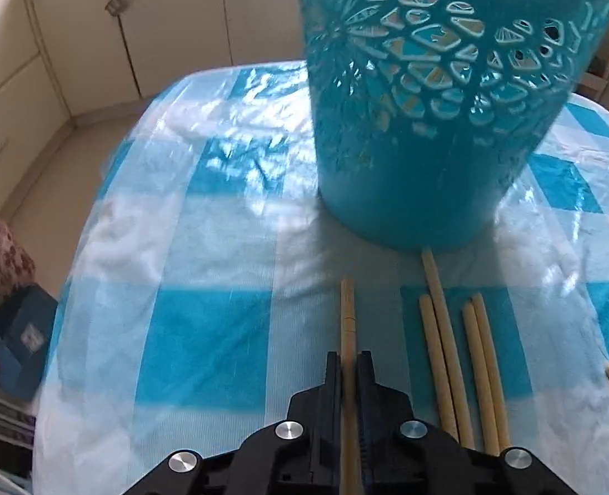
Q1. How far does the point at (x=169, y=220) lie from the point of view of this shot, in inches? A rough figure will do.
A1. Roughly 7 inches.

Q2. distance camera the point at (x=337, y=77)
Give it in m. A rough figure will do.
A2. Looks like 0.11 meters.

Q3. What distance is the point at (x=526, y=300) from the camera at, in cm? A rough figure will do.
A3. 14 centimeters from the camera.

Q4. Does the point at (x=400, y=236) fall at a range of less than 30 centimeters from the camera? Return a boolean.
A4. true

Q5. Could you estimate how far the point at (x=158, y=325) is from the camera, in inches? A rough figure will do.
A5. It's 6 inches away.

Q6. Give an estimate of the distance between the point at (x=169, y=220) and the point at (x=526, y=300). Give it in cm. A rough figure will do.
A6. They're about 19 centimeters apart.

